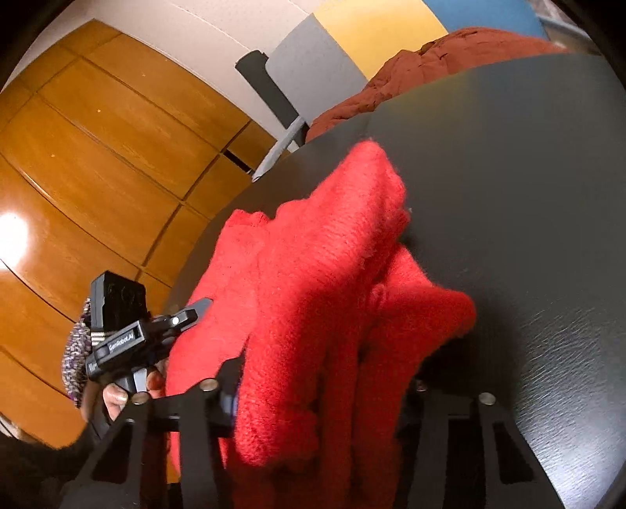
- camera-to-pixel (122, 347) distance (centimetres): 15.3
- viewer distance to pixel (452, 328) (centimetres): 8.4
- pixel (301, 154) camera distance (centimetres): 47.6
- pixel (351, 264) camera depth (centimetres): 8.1
